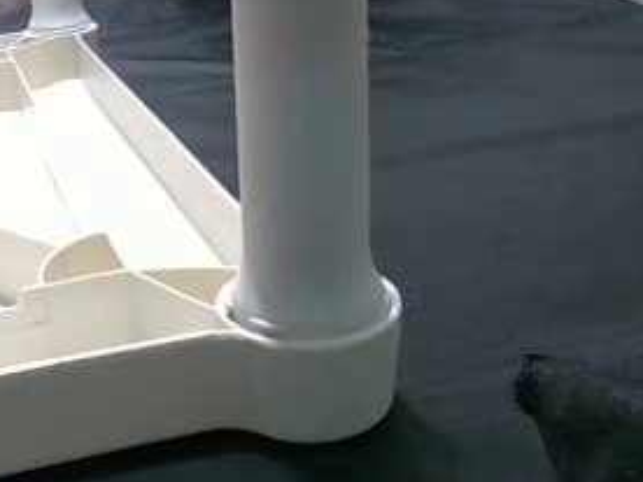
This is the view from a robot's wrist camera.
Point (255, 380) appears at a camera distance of 26 cm.
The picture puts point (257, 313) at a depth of 26 cm.
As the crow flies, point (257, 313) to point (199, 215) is 14 cm.
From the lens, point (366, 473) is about 26 cm away.
